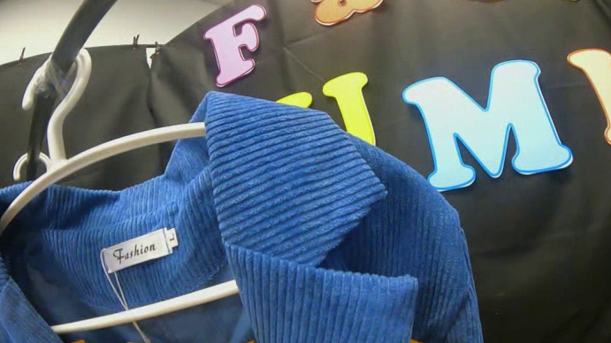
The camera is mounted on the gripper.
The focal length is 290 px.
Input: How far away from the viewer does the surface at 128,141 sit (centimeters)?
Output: 12.2 centimeters or so.
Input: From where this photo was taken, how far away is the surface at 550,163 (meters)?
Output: It's 0.487 meters away.
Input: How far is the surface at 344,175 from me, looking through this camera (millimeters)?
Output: 118 millimeters from the camera.
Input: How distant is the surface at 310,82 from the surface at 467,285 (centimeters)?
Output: It's about 76.4 centimeters.
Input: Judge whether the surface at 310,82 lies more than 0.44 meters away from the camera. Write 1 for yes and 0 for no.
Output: 1
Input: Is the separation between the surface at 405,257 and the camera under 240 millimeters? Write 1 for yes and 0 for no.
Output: 1
